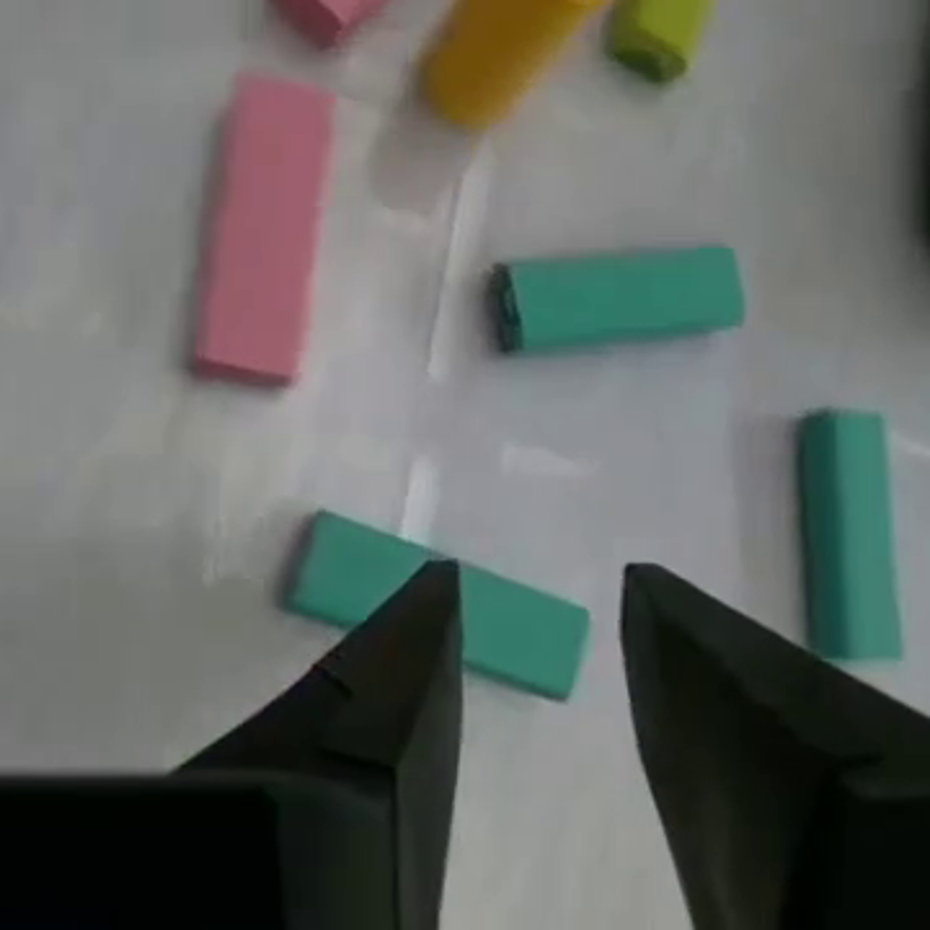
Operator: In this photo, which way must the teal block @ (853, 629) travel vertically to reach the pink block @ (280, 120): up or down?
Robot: Up
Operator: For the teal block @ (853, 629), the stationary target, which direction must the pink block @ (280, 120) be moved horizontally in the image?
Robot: Right
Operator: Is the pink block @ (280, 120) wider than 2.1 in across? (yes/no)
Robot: No
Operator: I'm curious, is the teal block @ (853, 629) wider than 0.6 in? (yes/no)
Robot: Yes
